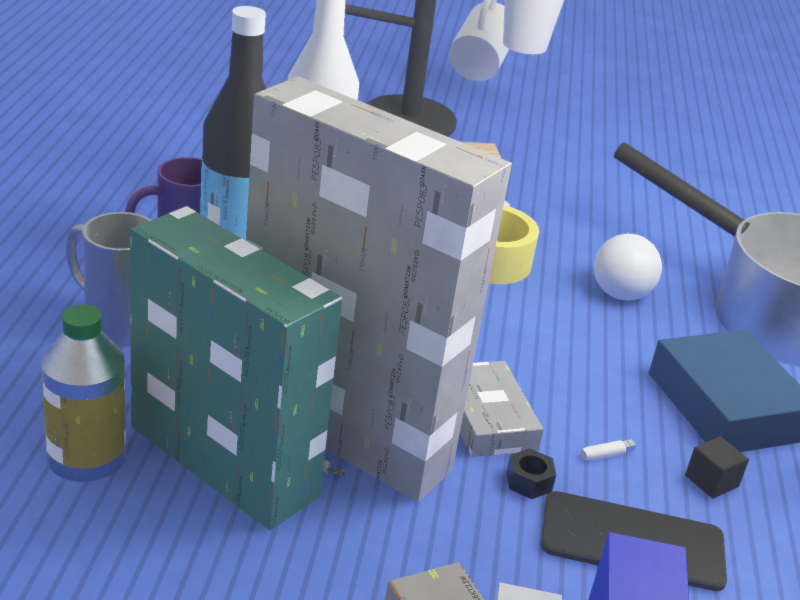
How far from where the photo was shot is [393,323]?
3.069 ft

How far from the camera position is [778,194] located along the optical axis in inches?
62.63

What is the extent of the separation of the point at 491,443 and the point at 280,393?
0.837 ft

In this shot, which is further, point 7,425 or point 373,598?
point 7,425

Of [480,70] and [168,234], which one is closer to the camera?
[168,234]

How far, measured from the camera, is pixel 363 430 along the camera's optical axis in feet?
3.301

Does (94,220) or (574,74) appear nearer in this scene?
(94,220)

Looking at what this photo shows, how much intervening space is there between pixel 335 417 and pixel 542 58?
1.051 metres

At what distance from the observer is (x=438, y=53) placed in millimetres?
1868

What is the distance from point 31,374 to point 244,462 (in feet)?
0.865

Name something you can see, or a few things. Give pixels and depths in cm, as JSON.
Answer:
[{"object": "box", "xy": [231, 363], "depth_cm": 90.4}, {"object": "phone", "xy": [591, 522], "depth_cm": 99.7}]

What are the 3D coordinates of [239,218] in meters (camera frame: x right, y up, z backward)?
(-0.157, 0.080, -1.156)

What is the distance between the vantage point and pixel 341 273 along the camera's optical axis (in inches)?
37.26

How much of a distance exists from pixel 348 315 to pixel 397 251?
0.284 feet

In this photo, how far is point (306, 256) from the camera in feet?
3.155

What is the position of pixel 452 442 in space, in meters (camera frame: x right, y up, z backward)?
(0.045, -0.122, -1.013)

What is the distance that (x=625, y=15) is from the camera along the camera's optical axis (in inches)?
83.96

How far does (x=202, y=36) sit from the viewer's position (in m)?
1.807
